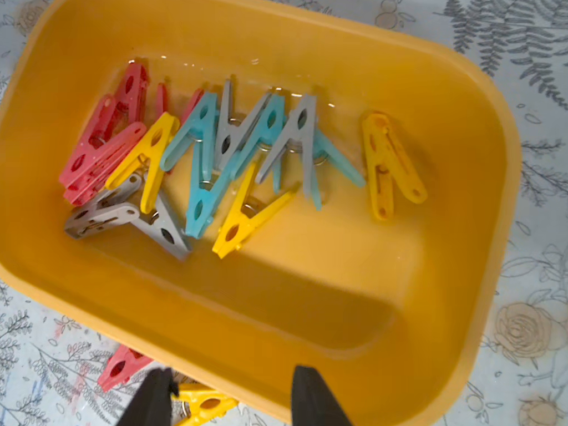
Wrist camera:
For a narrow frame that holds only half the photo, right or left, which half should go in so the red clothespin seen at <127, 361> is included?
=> left
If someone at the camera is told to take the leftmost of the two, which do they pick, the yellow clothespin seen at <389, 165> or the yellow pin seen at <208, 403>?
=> the yellow pin
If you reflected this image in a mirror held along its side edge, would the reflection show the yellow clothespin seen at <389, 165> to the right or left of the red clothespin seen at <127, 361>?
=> left
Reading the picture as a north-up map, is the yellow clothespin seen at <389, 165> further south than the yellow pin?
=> no
